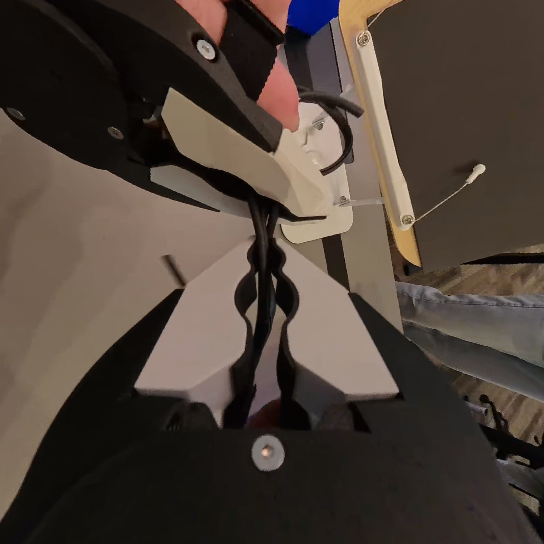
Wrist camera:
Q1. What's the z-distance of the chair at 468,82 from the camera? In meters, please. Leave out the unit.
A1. 0.278

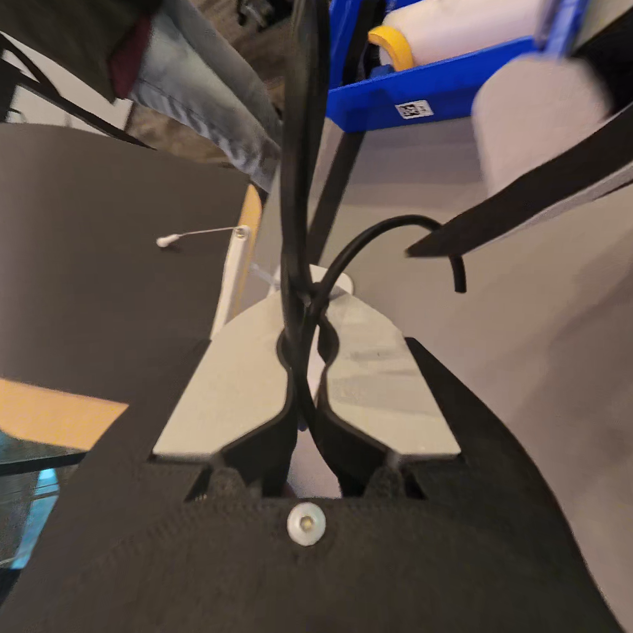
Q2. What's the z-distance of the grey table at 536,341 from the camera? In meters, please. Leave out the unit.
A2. 0.308

